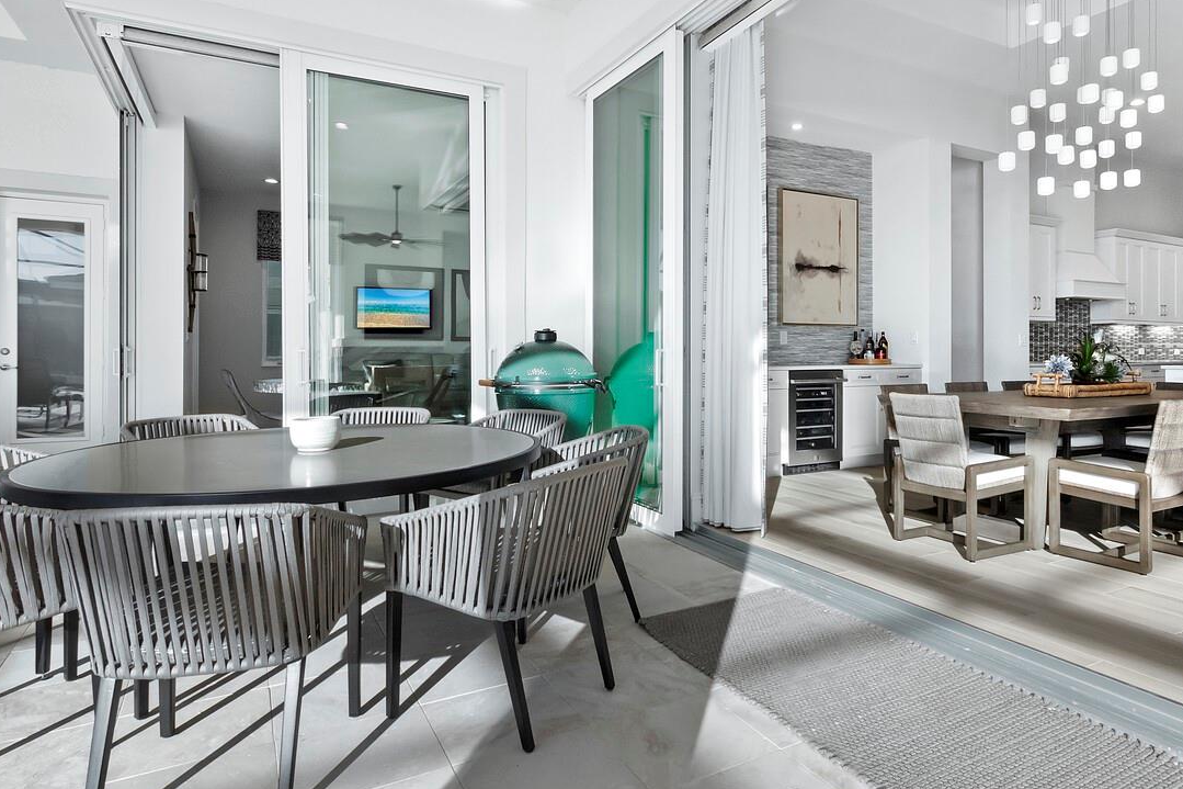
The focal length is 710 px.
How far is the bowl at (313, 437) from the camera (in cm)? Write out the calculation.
Endpoints: (286, 426), (341, 426)
Physical size ~ 20.7 cm
Size in pixels = 341 - 286 = 55 px
Distance = focal length * physical size / size in pixels = 710 * 20.7 / 55 = 267.2 cm
